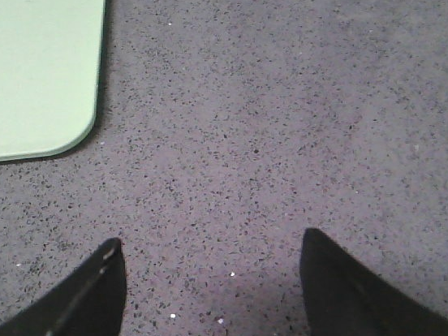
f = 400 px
Q1. Looking at the wrist feed, should the fingers be moved up or down to point at the light-green tray at column 26, row 25?
A: down B: up
A1. B

Q2. How far away from the viewer does the light-green tray at column 26, row 25 sit?
A: 39 centimetres B: 18 centimetres C: 85 centimetres D: 186 centimetres
A2. A

Q3. do i go right to grab the light-green tray at column 26, row 25?
A: No B: Yes
A3. A

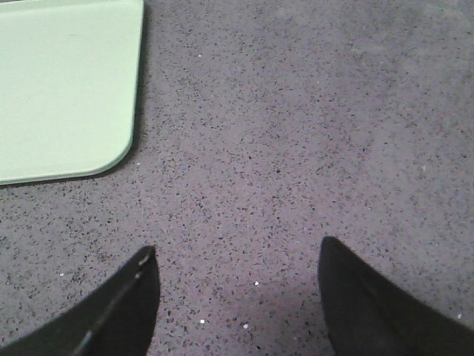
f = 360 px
Q4. Looking at the wrist feed, should the fingers be moved up or down to point at the light-green tray at column 69, row 52?
A: up B: down
A4. A

Q5. How far away from the viewer does the light-green tray at column 69, row 52 sit?
A: 9 centimetres B: 83 centimetres C: 40 centimetres D: 19 centimetres
A5. C

Q6. do i go right to grab the light-green tray at column 69, row 52?
A: No B: Yes
A6. A

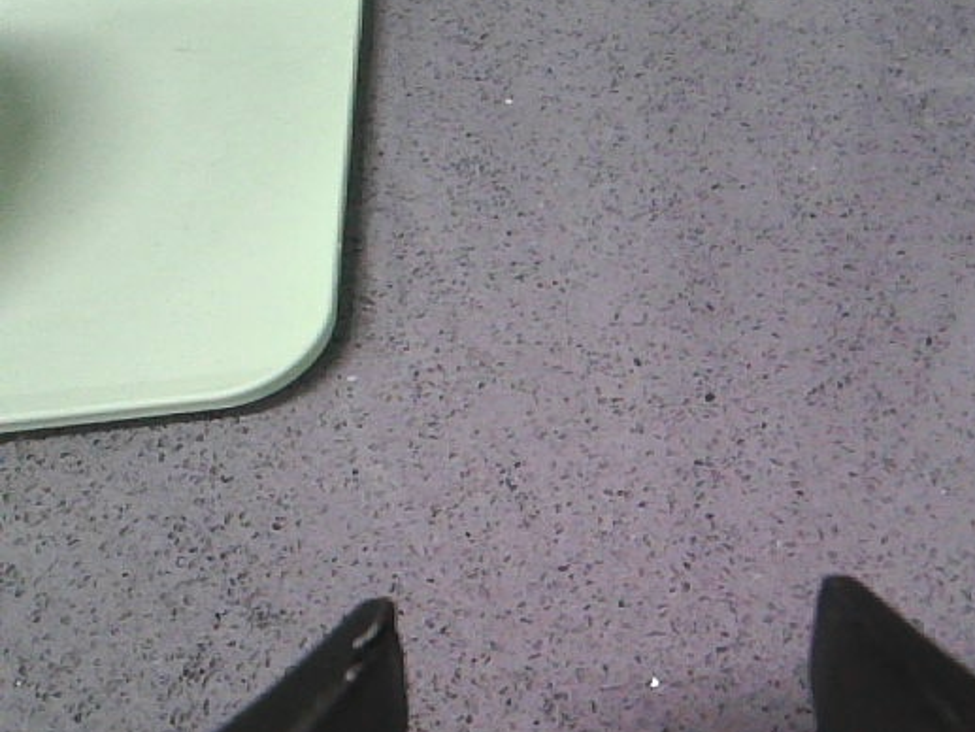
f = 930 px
Q7. Looking at the wrist feed, should the fingers be moved up or down to point at the light-green tray at column 178, row 104?
A: up B: down
A7. A

Q8. How far away from the viewer does the light-green tray at column 178, row 104 sit?
A: 19 centimetres B: 55 centimetres C: 28 centimetres D: 39 centimetres
A8. D

Q9. do i go right to grab the light-green tray at column 178, row 104?
A: Yes B: No
A9. B

